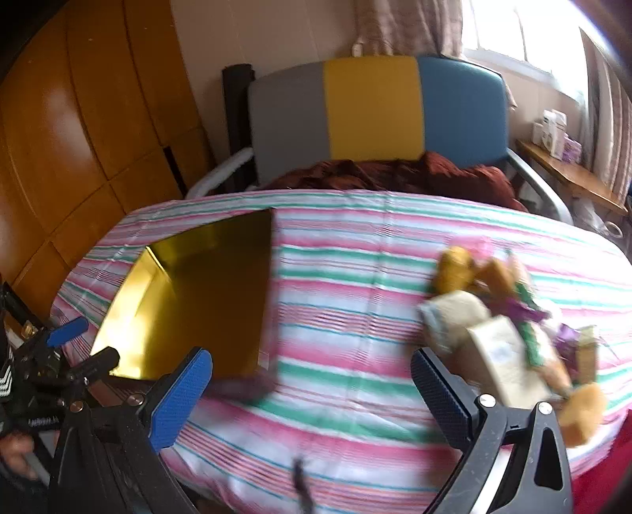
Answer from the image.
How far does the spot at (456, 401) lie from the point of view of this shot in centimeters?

6.5 cm

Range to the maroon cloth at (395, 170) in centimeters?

73.7 cm

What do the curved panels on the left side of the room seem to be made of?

Polished brown wood

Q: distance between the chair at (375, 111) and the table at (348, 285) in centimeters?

81.0 cm

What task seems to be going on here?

Possibly sorting items into a box

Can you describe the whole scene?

A table covered with a striped cloth holds an open gold-coloured box on the left and a blurry pile of mixed items on the right. Behind it is a seat with a grey, yellow and blue back and a dark reddish-brown cloth on it, near a bright curtained window. Black gripper parts with blue pads show at the lower edges.

